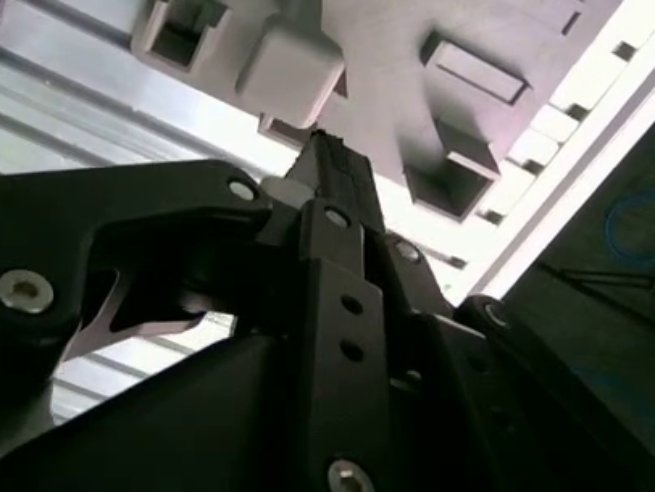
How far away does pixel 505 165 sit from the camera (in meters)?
0.386

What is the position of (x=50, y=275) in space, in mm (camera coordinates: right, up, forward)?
(-34, -4, 77)

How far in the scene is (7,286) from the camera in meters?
0.072

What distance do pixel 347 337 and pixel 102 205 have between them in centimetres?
4.1

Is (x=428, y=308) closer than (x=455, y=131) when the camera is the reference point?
Yes

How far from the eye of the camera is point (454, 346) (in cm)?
9.9

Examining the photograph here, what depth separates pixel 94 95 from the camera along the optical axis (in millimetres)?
355

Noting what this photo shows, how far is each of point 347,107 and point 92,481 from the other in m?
0.313

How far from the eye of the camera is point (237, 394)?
0.260 feet

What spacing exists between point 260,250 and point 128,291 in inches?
0.94

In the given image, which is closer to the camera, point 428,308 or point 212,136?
point 428,308

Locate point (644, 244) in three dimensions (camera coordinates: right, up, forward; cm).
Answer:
(67.8, 0.5, 141.5)

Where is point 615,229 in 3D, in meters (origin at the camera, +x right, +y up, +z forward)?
(0.607, 0.036, 1.390)

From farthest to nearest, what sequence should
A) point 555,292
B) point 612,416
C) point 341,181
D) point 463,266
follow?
point 555,292
point 463,266
point 341,181
point 612,416

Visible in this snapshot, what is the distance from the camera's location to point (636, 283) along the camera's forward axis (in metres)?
1.370

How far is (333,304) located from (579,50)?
0.302 meters

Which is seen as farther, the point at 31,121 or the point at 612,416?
the point at 31,121

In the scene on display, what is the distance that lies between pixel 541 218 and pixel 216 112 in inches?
8.29

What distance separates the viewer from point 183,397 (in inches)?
2.94

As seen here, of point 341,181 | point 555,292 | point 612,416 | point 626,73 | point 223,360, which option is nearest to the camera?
point 223,360

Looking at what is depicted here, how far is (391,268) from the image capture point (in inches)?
4.81

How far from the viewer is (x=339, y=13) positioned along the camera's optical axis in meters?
0.326

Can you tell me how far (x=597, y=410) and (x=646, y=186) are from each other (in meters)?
1.372
